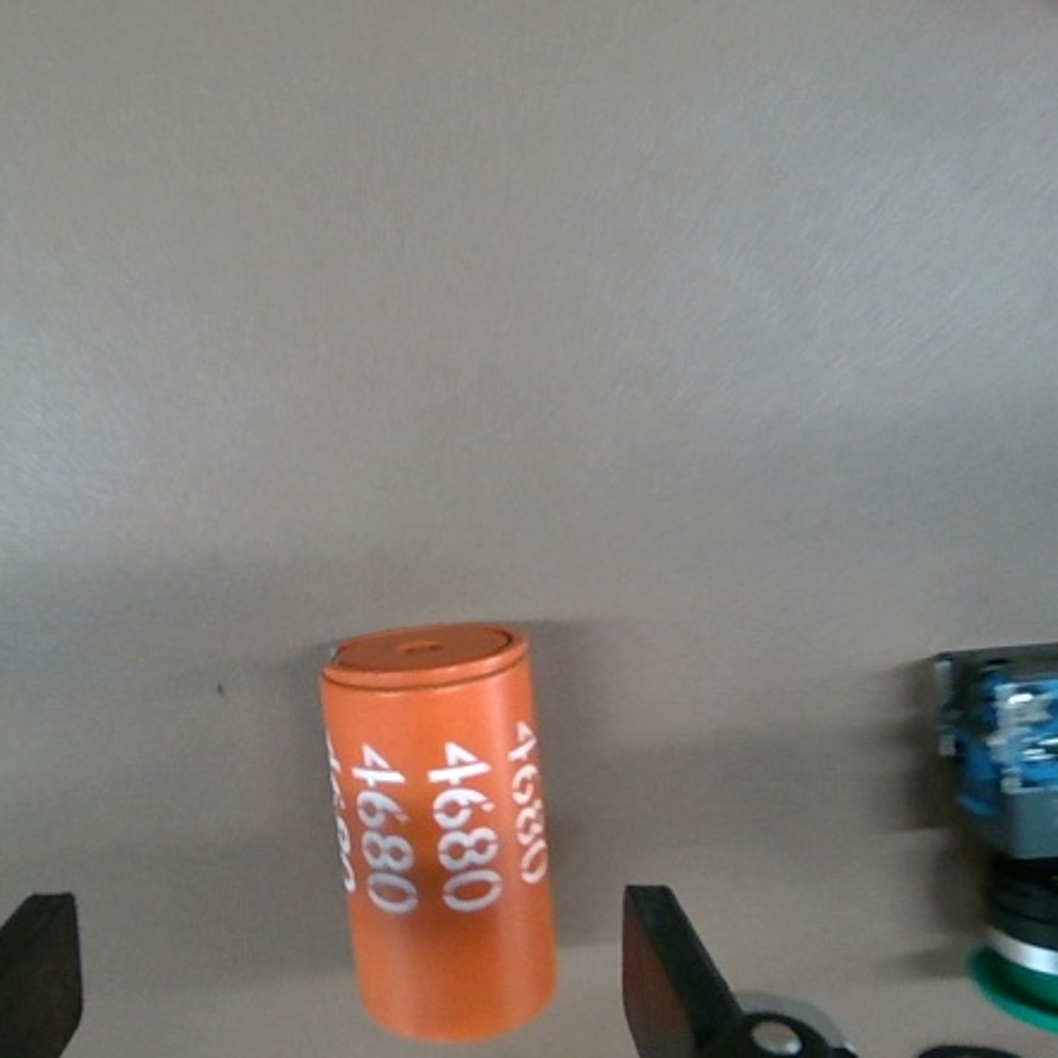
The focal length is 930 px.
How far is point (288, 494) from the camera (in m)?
0.218
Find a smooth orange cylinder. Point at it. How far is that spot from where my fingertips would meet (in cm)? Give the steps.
Where the fingertips would meet: at (356, 912), depth ≈ 16.4 cm
Smooth orange cylinder: at (444, 829), depth ≈ 18.6 cm
Forward = object depth − fingertip depth = 18.6 − 16.4 = 2.2 cm
Right of the fingertips ≈ 1.6 cm
Down from the fingertips ≈ -0.8 cm
Total distance = √(forward² + right² + down²) = √(2.2² + 1.6² + (-0.8)²) = 2.8 cm
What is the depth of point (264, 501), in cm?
21.9
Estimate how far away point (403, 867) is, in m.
0.188
